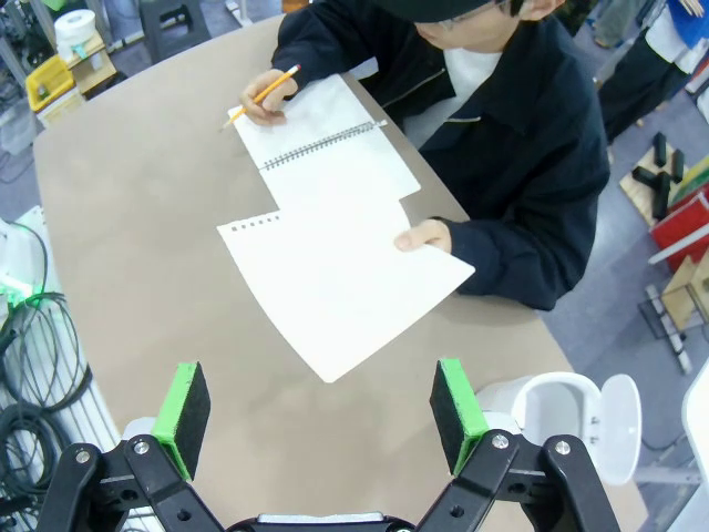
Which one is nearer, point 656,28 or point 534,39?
point 534,39

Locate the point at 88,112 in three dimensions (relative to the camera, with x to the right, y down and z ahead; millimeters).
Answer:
(-503, -306, 600)

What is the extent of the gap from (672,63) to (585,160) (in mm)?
1355

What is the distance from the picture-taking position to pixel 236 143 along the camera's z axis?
601 millimetres

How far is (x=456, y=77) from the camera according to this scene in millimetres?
582

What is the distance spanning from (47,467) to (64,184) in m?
0.506

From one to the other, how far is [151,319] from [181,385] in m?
0.446

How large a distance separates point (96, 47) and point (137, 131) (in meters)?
1.359

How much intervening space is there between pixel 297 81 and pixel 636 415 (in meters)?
0.644

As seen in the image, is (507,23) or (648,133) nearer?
(507,23)

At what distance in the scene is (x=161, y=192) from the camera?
56.3 centimetres

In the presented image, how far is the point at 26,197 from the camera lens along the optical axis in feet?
4.665

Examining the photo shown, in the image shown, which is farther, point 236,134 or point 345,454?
point 236,134

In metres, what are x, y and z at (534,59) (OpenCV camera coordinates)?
(0.231, -0.276, 0.431)

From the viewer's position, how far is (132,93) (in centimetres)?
61.9

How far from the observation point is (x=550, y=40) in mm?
414

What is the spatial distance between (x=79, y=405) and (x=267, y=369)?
40.0cm

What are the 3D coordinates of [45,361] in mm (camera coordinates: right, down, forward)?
(-578, 163, 586)

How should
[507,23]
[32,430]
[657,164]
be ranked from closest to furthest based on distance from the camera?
[507,23] < [32,430] < [657,164]

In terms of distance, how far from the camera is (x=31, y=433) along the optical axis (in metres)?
0.532

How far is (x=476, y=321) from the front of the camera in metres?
0.542

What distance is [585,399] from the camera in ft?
1.302

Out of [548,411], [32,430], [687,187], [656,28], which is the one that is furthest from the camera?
[687,187]
